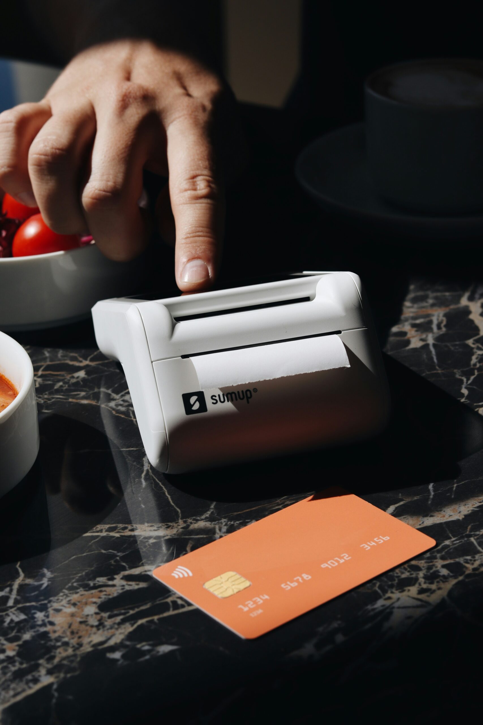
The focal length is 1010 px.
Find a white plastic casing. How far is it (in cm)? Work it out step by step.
Pixel: (274, 398)
Edge pixels: (101, 350), (383, 368)
Apparent size = sqrt((383 - 101)**2 + (368 - 350)**2) = 283 px
Physical size ~ 9.4 cm
Depth = focal length * physical size / apparent size = 1010 * 9.4 / 283 = 33.5 cm
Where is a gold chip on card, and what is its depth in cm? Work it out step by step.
Pixel: (227, 584)
Edge pixels: (204, 587), (250, 581)
Apparent size = sqrt((250 - 204)**2 + (587 - 581)**2) = 46 px
Physical size ~ 1.4 cm
Depth = focal length * physical size / apparent size = 1010 * 1.4 / 46 = 30.7 cm
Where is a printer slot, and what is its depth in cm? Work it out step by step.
Pixel: (262, 344)
Edge pixels: (181, 356), (340, 331)
Apparent size = sqrt((340 - 181)**2 + (356 - 331)**2) = 161 px
Physical size ~ 5.4 cm
Depth = focal length * physical size / apparent size = 1010 * 5.4 / 161 = 33.9 cm
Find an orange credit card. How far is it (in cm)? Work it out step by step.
Pixel: (292, 562)
Edge pixels: (181, 594), (420, 531)
Apparent size = sqrt((420 - 181)**2 + (594 - 531)**2) = 247 px
Physical size ~ 7.5 cm
Depth = focal length * physical size / apparent size = 1010 * 7.5 / 247 = 30.7 cm
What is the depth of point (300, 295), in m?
0.350
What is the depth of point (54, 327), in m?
0.456
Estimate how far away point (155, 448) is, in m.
0.330
